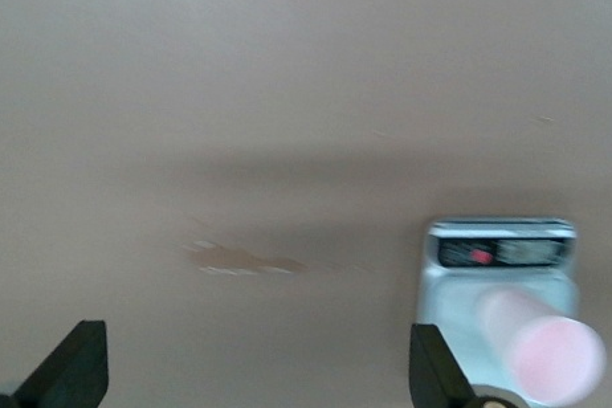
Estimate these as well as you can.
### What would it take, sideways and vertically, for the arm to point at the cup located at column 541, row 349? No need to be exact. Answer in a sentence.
Translate 20cm to the right and 12cm down.

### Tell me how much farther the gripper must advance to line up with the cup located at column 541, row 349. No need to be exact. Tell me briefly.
Around 22cm to go.

